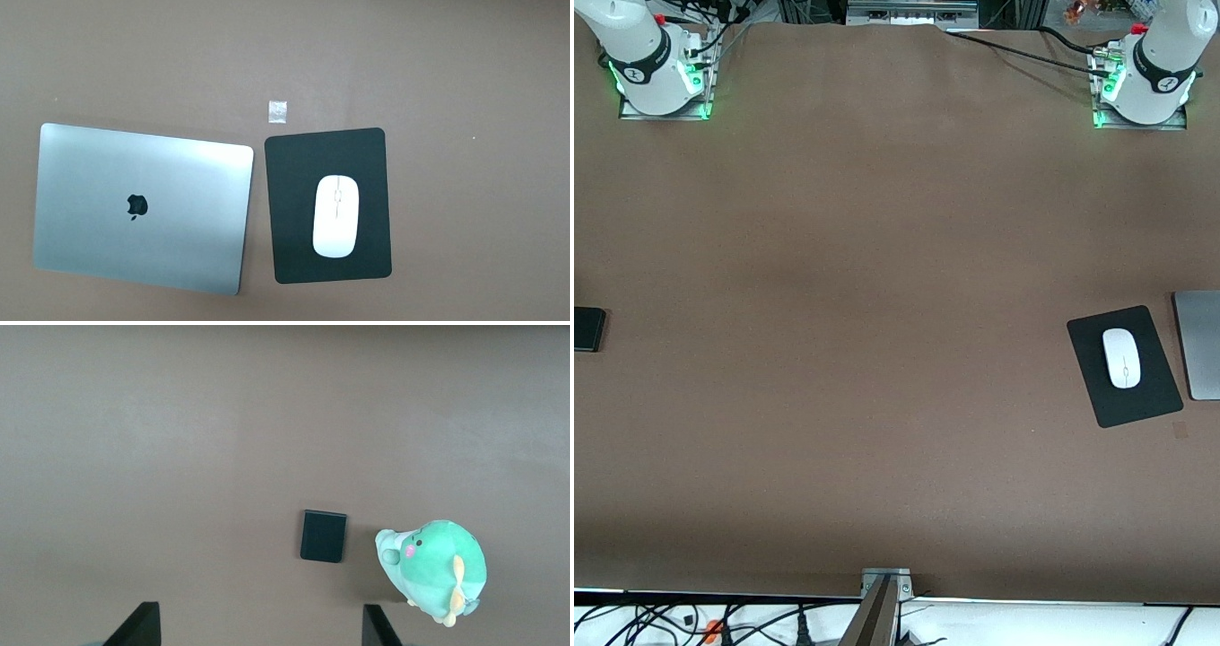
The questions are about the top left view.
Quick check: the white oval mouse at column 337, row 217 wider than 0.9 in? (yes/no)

yes

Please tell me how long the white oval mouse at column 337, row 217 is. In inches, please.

4.6

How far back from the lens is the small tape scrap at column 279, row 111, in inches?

21.4

